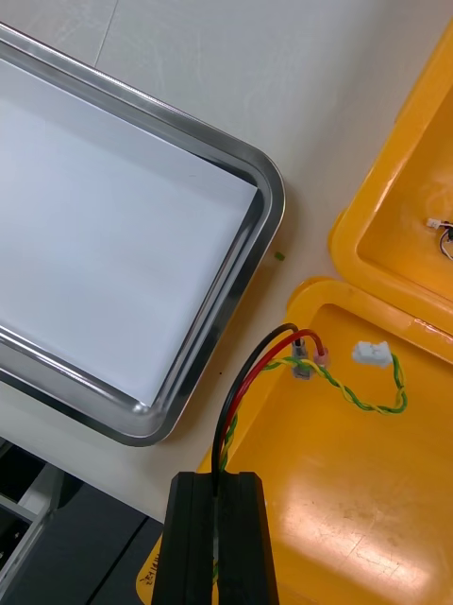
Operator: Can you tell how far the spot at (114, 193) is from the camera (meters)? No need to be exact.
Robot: 0.30m from the camera.
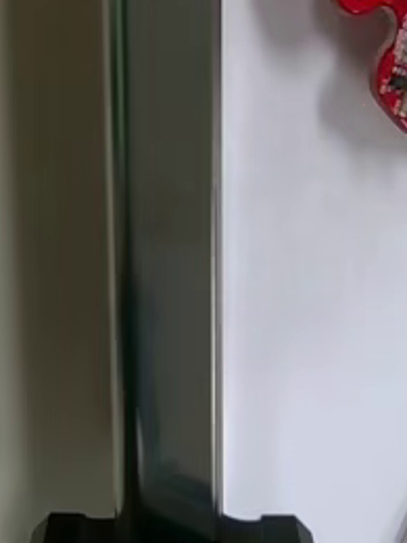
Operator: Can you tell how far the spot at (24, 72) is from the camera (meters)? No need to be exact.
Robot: 0.10m from the camera.
